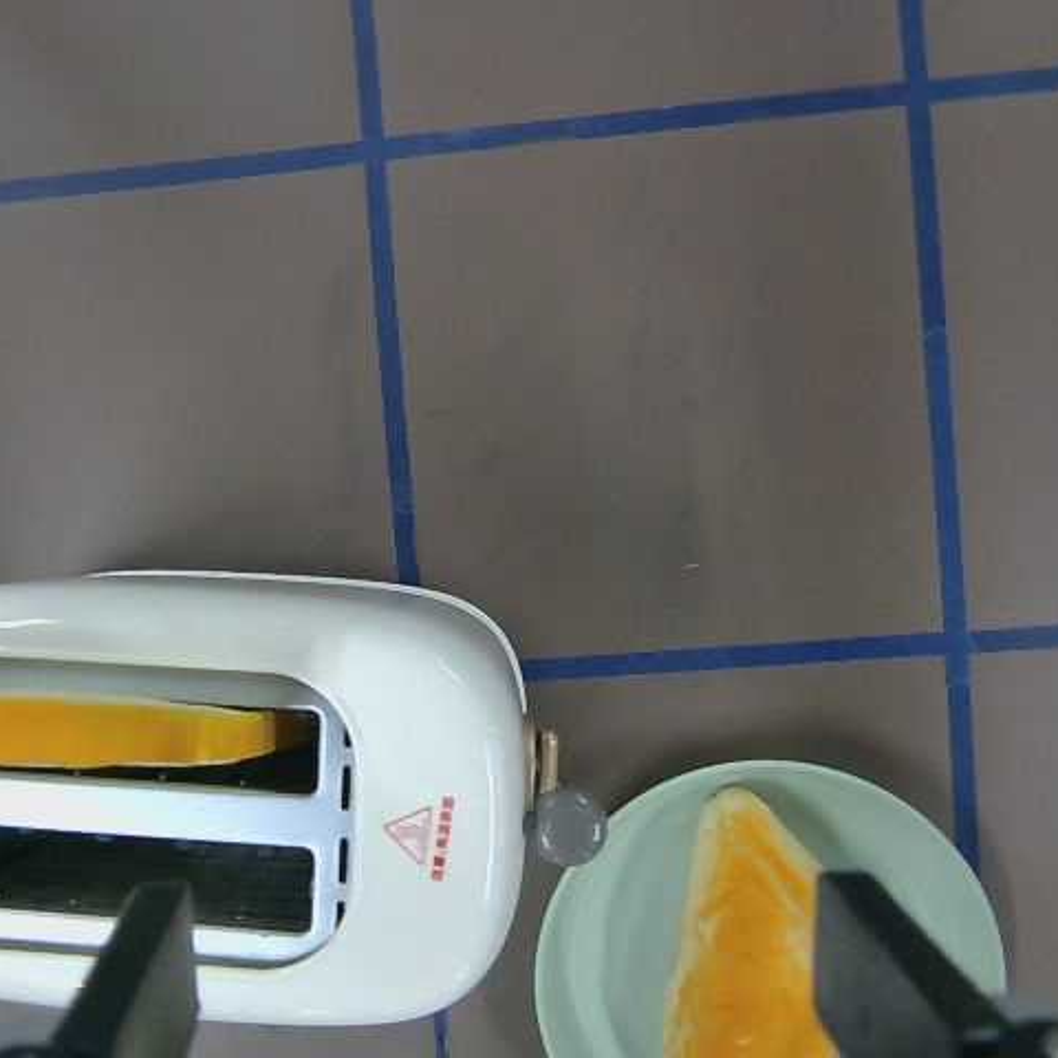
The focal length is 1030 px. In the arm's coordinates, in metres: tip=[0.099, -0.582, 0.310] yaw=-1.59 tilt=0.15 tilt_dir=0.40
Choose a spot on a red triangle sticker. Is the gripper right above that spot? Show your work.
Red triangle sticker: at (408, 827)
Where the gripper would land: (495, 736)
Offset right in the image ≈ -0.025 m
Offset up in the image ≈ -0.026 m
Image right, in the arm's axes = (cos(yaw), sin(yaw)) = (cos(-1.59), sin(-1.59)) = (-0.019, -1.000)
Image up, in the arm's axes = (-sin(yaw), cos(yaw)) = (1.000, -0.019)
Move = offset right × image right + offset up × image up = -0.025 × (-0.019, -1.000) + (-0.026) × (1.000, -0.019) = (-0.026, 0.025) m
New position = tip + move = (0.099, -0.582) + (-0.026, 0.025) = (0.073, -0.557) m
Distance to move = √((-0.026)² + 0.025²) = 0.036 m
Lined up (within 0.02 m)? 0.036 ≥ 0.02, so no
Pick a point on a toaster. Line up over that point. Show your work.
Toaster: at (351, 860)
Where the gripper would land: (495, 736)
Offset right in the image ≈ -0.044 m
Offset up in the image ≈ -0.038 m
Image right, in the arm's axes = (cos(yaw), sin(yaw)) = (cos(-1.59), sin(-1.59)) = (-0.019, -1.000)
Image up, in the arm's axes = (-sin(yaw), cos(yaw)) = (1.000, -0.019)
Move = offset right × image right + offset up × image up = -0.044 × (-0.019, -1.000) + (-0.038) × (1.000, -0.019) = (-0.037, 0.045) m
New position = tip + move = (0.099, -0.582) + (-0.037, 0.045) = (0.062, -0.537) m
Distance to move = √((-0.037)² + 0.045²) = 0.058 m
Lined up already (within 0.02 m)? 0.058 ≥ 0.02, so no
